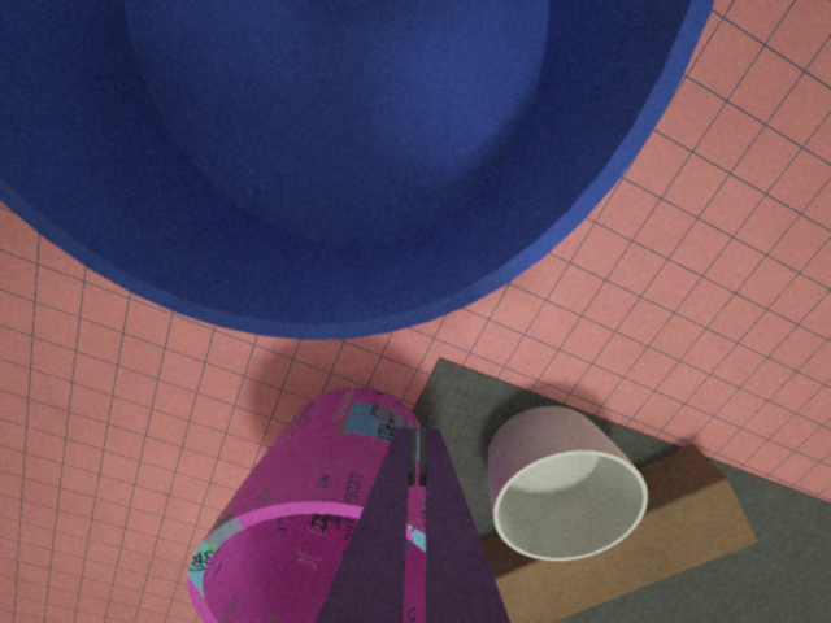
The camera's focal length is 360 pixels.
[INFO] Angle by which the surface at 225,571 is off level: 85 deg
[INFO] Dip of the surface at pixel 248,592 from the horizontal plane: 84 deg
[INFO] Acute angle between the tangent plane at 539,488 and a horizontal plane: 0 deg
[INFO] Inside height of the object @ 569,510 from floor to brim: 3 centimeters
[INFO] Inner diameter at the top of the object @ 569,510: 6 centimeters
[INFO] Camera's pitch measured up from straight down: 22 deg
